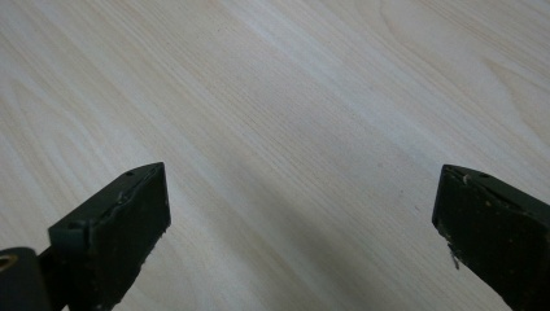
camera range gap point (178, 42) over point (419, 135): 2.6 cm
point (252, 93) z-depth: 15.8 cm
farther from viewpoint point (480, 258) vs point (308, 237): point (308, 237)
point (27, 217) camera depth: 15.3 cm
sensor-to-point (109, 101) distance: 16.5 cm
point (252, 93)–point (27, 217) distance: 14.0 cm
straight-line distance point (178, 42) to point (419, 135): 14.8 cm
